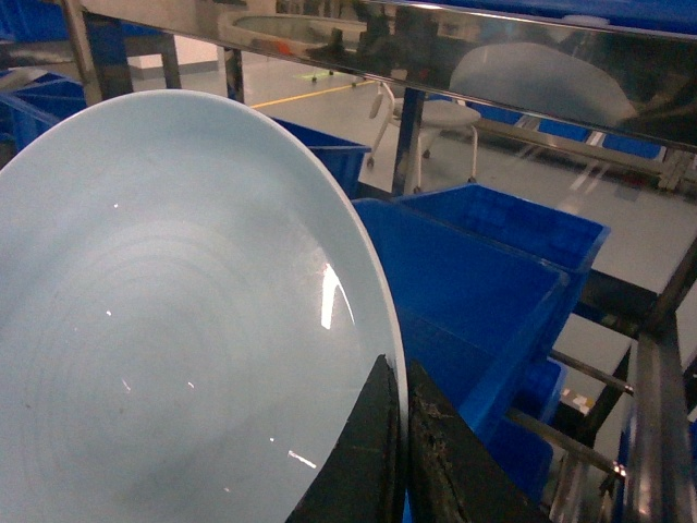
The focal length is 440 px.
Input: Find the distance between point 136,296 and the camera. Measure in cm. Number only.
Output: 13.8
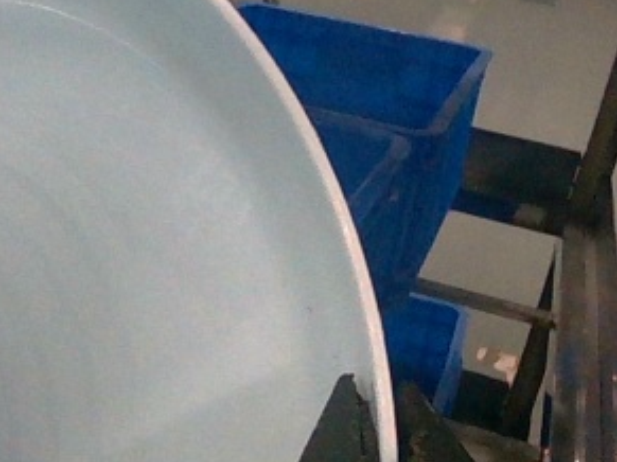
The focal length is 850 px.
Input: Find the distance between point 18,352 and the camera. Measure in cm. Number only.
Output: 12.7
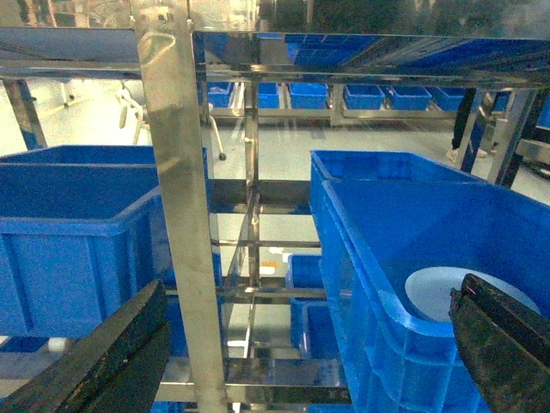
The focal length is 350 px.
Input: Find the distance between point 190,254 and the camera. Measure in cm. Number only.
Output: 31.6
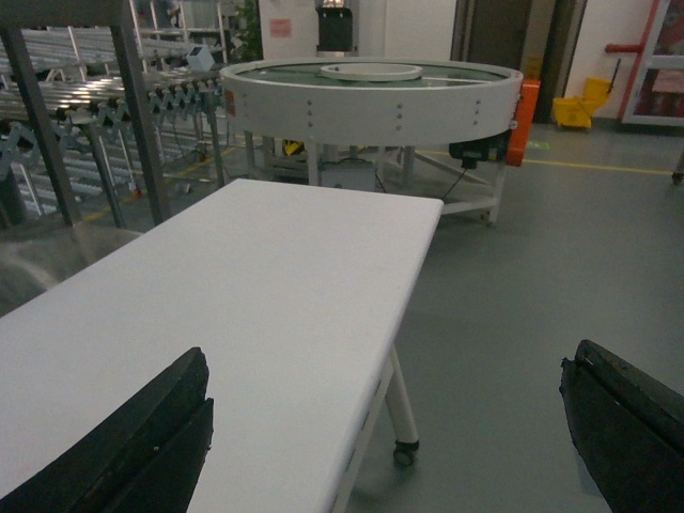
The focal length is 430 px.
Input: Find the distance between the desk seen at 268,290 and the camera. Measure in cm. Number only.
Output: 62.4
